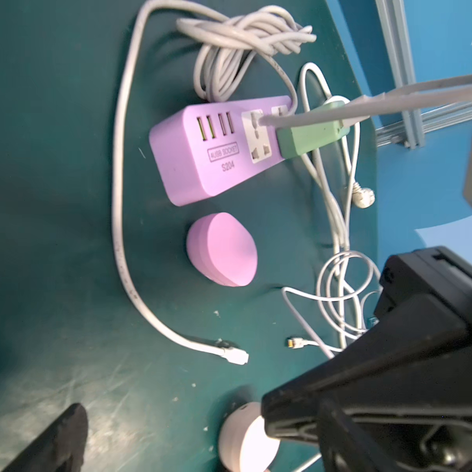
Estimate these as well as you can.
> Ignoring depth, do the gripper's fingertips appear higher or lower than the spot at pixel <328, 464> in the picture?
Higher
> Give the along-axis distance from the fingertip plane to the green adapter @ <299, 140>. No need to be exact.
Approximately 16 centimeters
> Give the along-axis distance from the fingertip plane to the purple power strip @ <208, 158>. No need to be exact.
Approximately 10 centimeters
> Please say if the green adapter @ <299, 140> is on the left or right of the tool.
Right
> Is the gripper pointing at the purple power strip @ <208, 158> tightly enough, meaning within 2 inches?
Nope
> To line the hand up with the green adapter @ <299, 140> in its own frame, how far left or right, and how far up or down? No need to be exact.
Right: 8 centimeters, up: 7 centimeters
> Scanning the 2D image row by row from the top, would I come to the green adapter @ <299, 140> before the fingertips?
Yep
